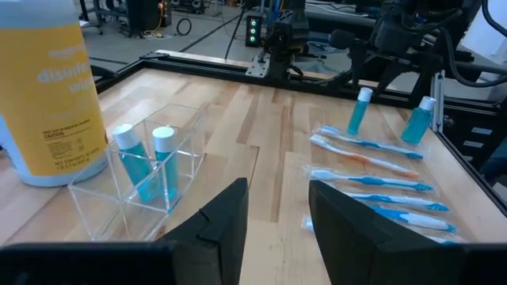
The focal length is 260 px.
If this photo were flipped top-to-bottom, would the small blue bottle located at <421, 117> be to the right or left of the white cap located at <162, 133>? right
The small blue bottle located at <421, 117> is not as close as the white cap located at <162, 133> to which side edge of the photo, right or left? left
